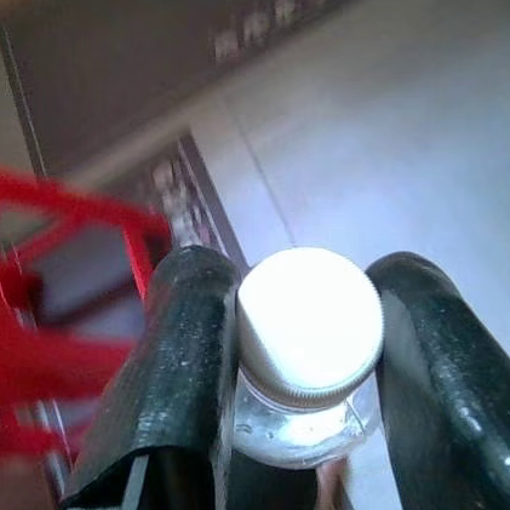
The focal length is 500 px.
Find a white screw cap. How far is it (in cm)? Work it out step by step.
Position in the image: (309, 305)
Endpoints: (310, 247), (310, 407)
Size in pixels = 407 − 247 = 160 px
Actual size ≈ 2.8 cm
Depth = focal length × actual size ÷ size in pixels = 500 × 2.8 ÷ 160 = 8.8 cm
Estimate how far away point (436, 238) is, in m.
0.771
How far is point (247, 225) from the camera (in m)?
0.870
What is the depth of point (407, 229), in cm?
78.5
